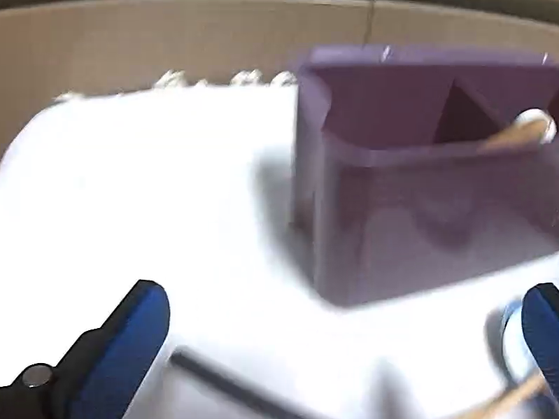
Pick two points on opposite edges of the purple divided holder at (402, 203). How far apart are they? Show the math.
Physical span ≈ 13.2 cm
Opposite edges: (463, 48), (463, 278)
Span in the image = 278 - 48 = 230 px
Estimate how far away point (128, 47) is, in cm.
31.8
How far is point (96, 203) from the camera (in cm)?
24.6
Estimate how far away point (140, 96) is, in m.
0.338
